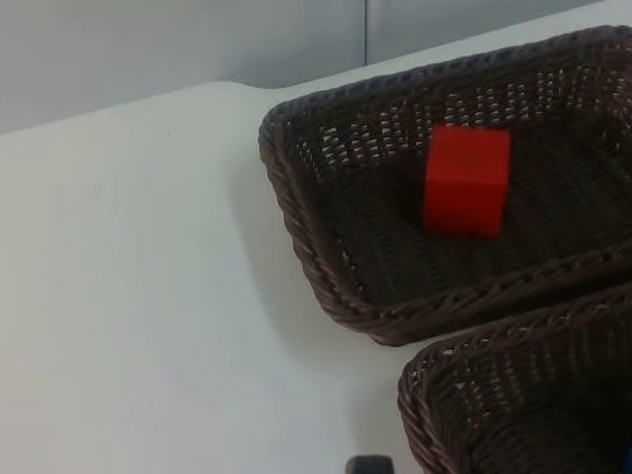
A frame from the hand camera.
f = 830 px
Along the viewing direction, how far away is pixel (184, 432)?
Close to 485mm.
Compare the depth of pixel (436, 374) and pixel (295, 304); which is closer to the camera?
That would be pixel (436, 374).
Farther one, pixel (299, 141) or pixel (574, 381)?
Pixel (299, 141) is further away.
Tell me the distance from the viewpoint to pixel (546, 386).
Approximately 471mm.
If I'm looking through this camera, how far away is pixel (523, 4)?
I'd say 747mm.
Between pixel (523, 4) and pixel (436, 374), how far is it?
Best guess: 435mm.
